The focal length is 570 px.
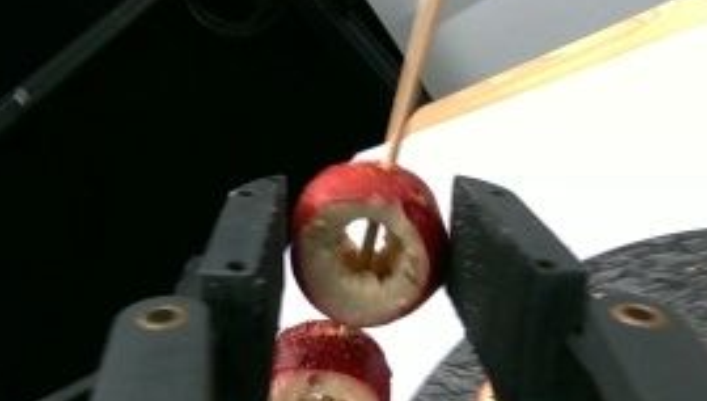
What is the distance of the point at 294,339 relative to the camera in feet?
0.384

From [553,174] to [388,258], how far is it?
0.267 meters

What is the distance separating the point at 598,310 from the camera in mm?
71

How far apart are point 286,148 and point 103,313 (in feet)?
2.017

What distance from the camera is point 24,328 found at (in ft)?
3.612

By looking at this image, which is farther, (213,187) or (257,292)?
(213,187)

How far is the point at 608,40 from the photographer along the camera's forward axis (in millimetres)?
458

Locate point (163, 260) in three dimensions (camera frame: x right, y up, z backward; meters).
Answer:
(-0.438, -0.139, -1.288)

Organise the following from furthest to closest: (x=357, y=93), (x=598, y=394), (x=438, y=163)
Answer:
1. (x=357, y=93)
2. (x=438, y=163)
3. (x=598, y=394)

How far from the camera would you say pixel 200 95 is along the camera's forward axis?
139.3 centimetres

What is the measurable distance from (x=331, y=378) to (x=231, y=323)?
43 mm

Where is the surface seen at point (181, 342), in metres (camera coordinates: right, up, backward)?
(-0.020, -0.016, -0.064)

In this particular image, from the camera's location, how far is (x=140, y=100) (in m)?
1.295

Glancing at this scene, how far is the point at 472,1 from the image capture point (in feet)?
5.216

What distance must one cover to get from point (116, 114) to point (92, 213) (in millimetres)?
233

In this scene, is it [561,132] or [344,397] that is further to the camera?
[561,132]

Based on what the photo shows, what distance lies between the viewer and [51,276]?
1.142m

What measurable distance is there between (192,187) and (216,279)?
133.5 centimetres

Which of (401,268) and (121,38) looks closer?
(401,268)

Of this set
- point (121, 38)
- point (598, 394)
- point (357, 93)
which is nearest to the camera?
point (598, 394)

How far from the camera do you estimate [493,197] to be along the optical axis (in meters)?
0.095

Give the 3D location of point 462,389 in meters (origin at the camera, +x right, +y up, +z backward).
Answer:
(0.045, -0.078, -0.240)

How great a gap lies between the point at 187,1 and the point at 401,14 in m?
0.651
